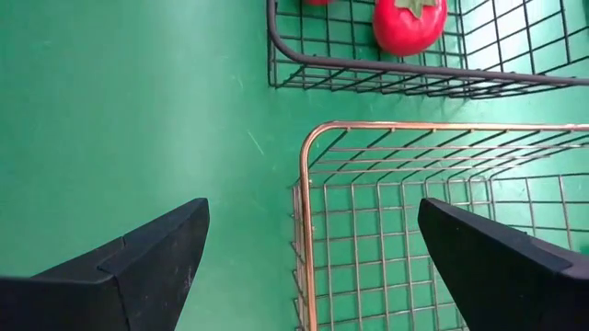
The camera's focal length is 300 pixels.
Left or right of the gripper: the round red tomato @ (408, 31)?
A) right
B) left
A)

Is the round red tomato @ (408, 31) beyond where the jaws end up after a 100mm advance along their pointing direction?
A) No
B) Yes
B)

What up/down adjustment of the end effector, in its own frame, centers it on the round red tomato @ (408, 31)?
A) down by 76mm
B) up by 76mm
B)

